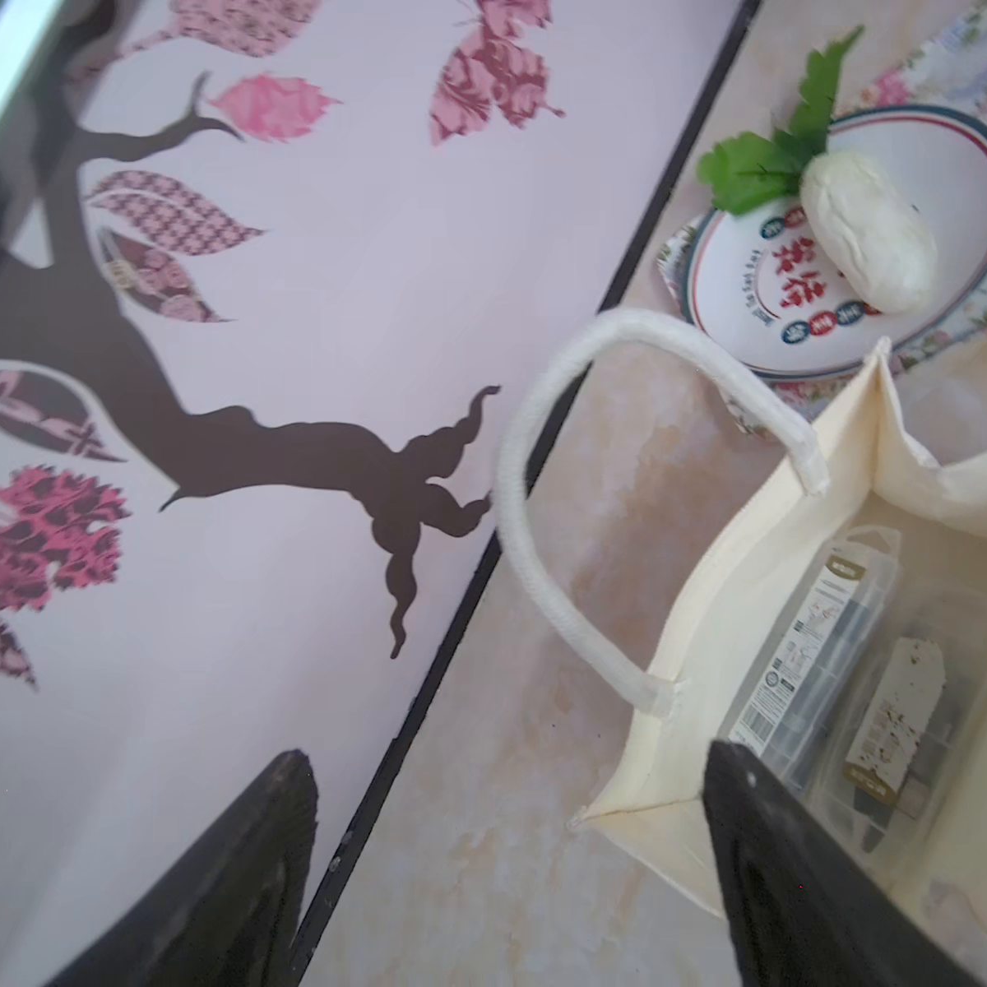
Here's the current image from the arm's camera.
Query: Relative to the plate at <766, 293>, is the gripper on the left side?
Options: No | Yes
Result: Yes
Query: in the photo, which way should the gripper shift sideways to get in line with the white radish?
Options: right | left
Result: right
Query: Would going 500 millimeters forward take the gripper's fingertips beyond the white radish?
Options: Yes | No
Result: Yes
